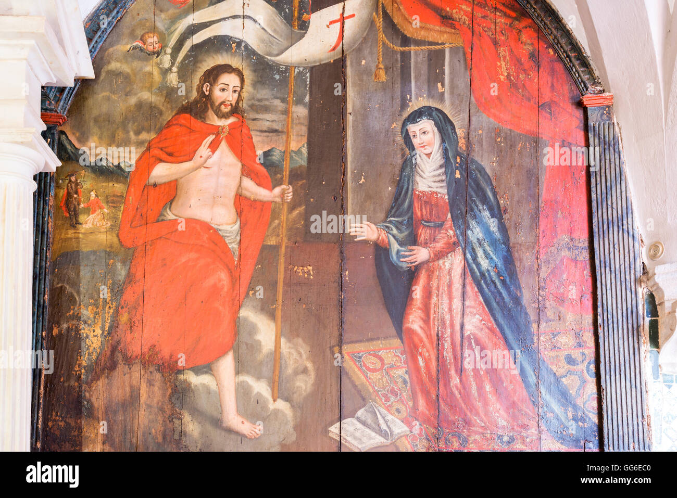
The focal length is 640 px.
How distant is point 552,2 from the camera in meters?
4.18

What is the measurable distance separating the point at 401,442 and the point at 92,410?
185 centimetres

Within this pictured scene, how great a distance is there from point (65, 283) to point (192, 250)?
0.79 meters

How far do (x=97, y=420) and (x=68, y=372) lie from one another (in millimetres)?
338

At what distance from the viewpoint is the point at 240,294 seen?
13.1ft

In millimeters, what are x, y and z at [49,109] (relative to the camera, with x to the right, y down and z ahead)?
(-1791, -867, 3990)

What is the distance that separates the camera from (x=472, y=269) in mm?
4051

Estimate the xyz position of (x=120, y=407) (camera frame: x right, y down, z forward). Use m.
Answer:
(-1.31, 0.95, 3.86)

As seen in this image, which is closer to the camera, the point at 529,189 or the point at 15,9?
the point at 15,9

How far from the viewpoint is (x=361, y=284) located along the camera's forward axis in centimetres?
401

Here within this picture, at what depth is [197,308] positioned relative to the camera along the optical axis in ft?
13.0

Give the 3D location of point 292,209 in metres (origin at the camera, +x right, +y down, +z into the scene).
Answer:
(-0.29, -0.25, 4.07)

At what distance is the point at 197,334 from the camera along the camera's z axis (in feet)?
12.9

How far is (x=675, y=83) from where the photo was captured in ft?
12.6

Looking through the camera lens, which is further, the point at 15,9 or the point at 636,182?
the point at 636,182

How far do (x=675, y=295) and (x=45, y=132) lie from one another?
395 cm

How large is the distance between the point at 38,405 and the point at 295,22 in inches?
113

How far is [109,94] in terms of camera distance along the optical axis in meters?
4.16

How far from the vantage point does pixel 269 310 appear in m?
3.98
